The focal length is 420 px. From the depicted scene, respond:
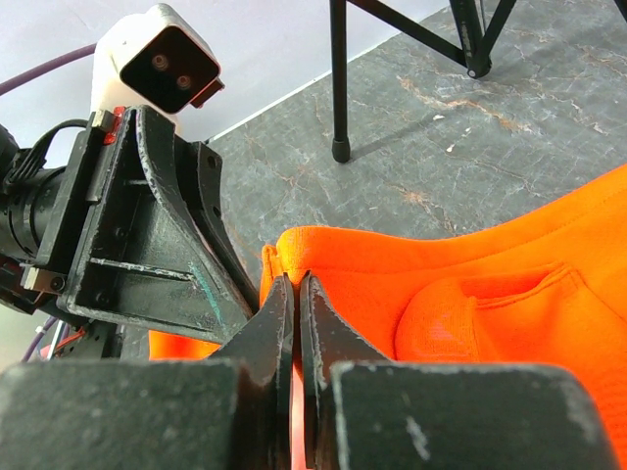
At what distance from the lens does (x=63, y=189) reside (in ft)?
0.616

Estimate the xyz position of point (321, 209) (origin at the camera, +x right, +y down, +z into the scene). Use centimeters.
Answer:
(0.8, -2.5, 41.2)

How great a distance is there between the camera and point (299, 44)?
0.607 meters

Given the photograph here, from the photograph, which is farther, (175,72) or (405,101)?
(405,101)

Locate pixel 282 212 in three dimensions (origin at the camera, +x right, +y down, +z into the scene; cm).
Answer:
(-3.2, -2.3, 43.7)

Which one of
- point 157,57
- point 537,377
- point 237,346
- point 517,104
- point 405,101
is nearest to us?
point 537,377

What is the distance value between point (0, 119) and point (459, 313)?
736 millimetres

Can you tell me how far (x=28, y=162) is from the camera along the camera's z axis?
22.5 cm

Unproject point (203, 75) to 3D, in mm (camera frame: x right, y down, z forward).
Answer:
(-62, -90, 237)

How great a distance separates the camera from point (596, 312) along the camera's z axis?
0.225 meters

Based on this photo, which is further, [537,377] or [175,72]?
[175,72]

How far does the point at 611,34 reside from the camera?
36.0 centimetres

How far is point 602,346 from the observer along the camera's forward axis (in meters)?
0.215

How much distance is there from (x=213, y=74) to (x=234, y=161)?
310 mm

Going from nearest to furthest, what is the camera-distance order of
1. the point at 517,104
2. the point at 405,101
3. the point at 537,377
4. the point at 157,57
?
the point at 537,377, the point at 157,57, the point at 517,104, the point at 405,101

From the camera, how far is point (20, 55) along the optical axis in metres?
0.578

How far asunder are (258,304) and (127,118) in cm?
10.5

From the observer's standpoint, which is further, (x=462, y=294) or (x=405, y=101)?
(x=405, y=101)

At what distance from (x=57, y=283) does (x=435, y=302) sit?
0.626ft

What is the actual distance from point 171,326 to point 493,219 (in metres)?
0.245

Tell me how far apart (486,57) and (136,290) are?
0.347 meters

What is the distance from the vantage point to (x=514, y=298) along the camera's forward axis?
241 mm

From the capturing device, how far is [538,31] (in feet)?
1.330
